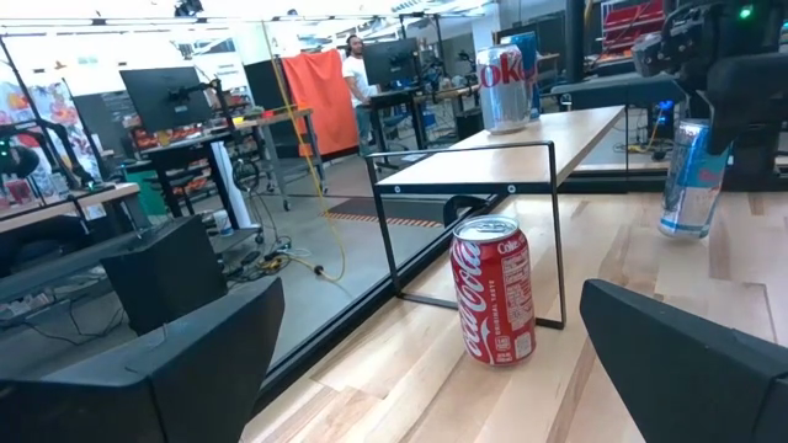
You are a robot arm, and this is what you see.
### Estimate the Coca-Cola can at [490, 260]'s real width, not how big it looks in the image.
2.4 inches wide.

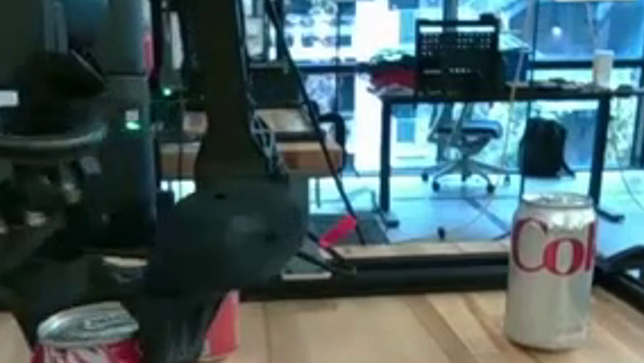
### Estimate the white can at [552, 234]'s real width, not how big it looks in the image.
2.6 inches wide.

